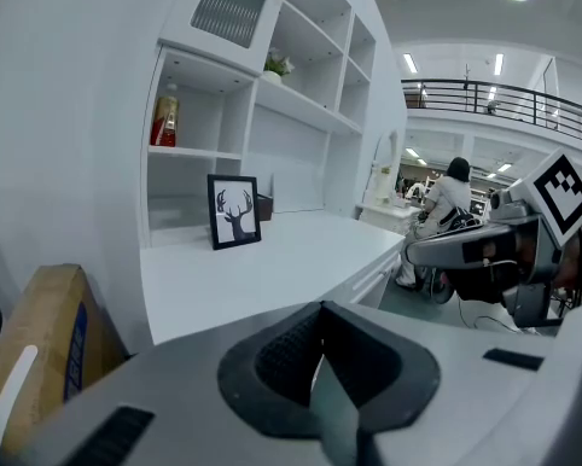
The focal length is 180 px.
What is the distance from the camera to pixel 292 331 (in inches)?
3.29

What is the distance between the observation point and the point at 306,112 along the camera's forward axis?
72.6 centimetres

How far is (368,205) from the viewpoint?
158.4 cm

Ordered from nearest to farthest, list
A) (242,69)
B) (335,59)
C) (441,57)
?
1. (242,69)
2. (335,59)
3. (441,57)

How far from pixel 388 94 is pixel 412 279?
1.922 meters

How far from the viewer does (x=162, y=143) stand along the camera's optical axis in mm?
427

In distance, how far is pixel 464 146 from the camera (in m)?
2.431

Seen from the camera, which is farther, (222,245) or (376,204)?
(376,204)

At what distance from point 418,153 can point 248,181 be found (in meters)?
4.898

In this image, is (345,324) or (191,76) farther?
(191,76)

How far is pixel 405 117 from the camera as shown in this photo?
1837 millimetres

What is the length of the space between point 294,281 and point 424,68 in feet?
17.644

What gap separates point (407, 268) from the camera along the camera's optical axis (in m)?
1.633

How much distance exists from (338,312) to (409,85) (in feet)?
17.184

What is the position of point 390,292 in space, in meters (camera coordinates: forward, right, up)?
(1.639, 0.975, -0.624)

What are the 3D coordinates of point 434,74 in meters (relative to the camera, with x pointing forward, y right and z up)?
(2.447, 3.193, 3.611)

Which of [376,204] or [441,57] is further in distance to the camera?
[441,57]

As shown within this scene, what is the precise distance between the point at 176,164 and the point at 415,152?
501.8 cm

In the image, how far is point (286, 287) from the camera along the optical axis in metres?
0.393

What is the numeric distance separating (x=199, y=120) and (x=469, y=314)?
8.351 feet

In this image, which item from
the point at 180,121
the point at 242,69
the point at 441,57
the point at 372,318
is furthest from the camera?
the point at 441,57

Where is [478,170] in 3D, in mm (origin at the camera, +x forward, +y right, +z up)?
(2678, 4202, 1304)

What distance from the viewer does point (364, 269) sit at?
0.518 metres
